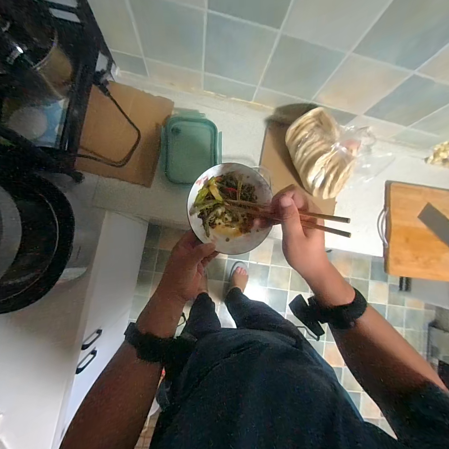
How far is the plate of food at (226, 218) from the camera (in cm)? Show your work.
Endpoints: (229, 162), (229, 255)
True size ≈ 18.6 cm
Apparent size = 255 − 162 = 93 px
Focal length ≈ 210 px
Distance = focal length × true size / apparent size = 210 × 18.6 / 93 = 42.0 cm
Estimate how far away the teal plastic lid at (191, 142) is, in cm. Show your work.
Endpoints: (190, 109), (190, 185)
True size ≈ 21.5 cm
Apparent size = 185 − 109 = 76 px
Distance = focal length × true size / apparent size = 210 × 21.5 / 76 = 59.4 cm
